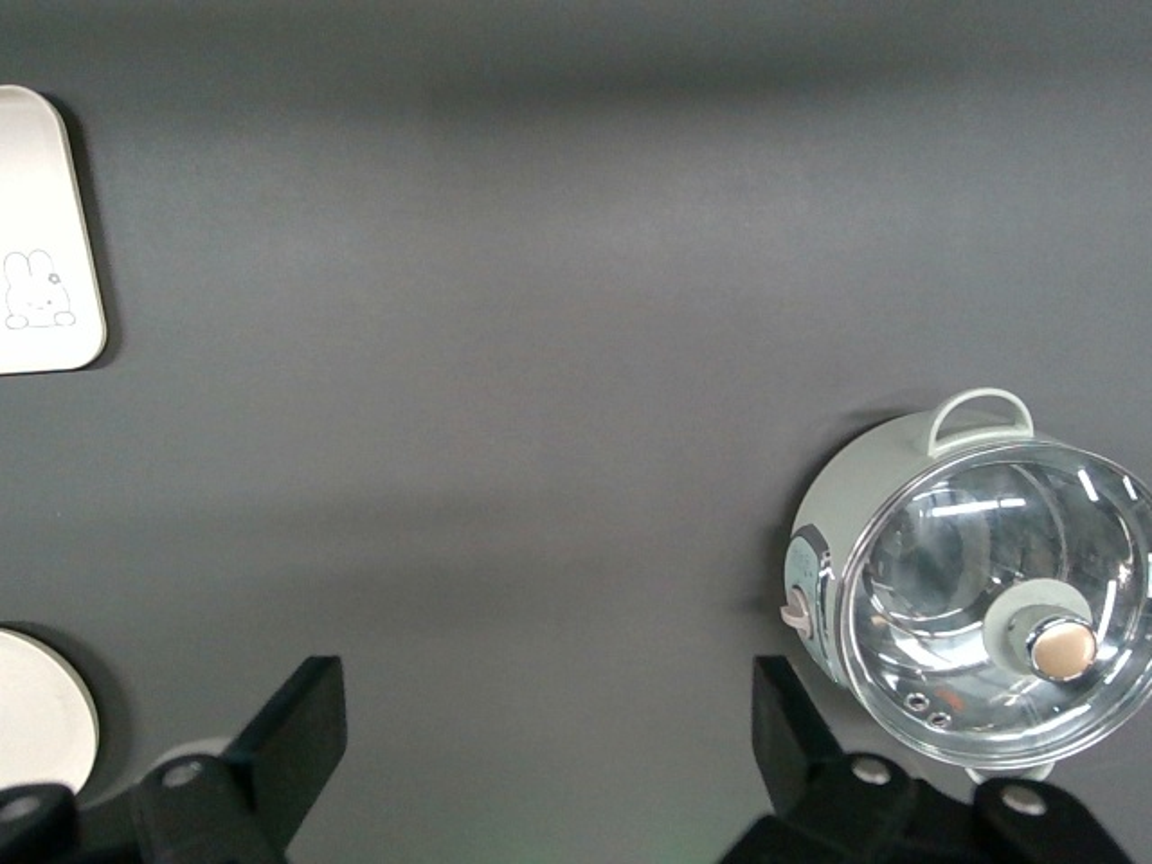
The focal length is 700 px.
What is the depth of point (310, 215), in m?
0.566
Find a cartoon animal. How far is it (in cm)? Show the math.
Pixel: (38, 297)
Endpoints: (36, 251), (40, 326)
Size in the image = sqrt((40 - 36)^2 + (326 - 251)^2) = 75 px
Physical size ≈ 6.2 cm
Depth = focal length * physical size / size in the image = 700 * 6.2 / 75 = 57.9 cm
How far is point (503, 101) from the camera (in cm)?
54.8
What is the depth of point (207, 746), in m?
0.660
